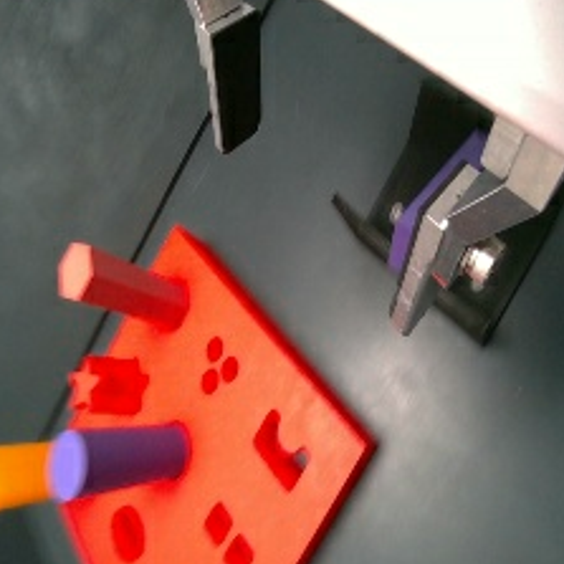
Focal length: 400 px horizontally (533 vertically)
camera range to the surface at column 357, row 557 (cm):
30.4
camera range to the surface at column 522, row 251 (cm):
28.4
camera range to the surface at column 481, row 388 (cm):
28.7
